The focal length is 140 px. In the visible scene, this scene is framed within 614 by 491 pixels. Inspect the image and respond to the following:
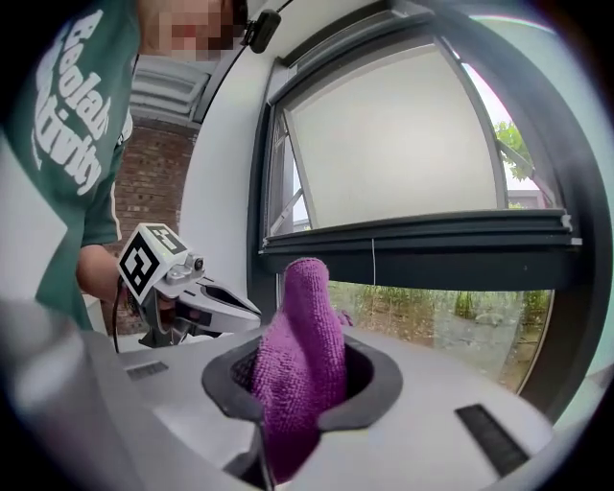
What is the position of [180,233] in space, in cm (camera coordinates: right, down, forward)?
(-39.8, -5.3, 37.4)

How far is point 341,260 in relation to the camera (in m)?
0.33

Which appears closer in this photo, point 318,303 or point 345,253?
point 318,303

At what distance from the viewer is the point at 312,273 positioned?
98 mm

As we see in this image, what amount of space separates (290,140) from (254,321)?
0.80 meters

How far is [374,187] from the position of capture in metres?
0.49

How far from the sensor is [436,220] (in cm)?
19.1

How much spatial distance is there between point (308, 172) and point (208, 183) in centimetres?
45.5

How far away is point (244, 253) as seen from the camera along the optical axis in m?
0.54

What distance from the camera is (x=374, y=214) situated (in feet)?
1.69

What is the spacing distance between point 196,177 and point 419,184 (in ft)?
2.52

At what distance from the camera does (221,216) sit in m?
0.48

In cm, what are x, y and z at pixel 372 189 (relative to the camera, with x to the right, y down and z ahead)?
(25.3, -23.2, 50.0)

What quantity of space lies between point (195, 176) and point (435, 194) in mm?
813

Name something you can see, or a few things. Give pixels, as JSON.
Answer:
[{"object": "cloth", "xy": [304, 345]}]

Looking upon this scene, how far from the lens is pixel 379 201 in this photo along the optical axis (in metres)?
0.49

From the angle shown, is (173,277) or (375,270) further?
(375,270)

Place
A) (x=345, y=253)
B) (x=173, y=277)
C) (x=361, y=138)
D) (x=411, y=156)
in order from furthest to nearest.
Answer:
(x=361, y=138), (x=411, y=156), (x=345, y=253), (x=173, y=277)
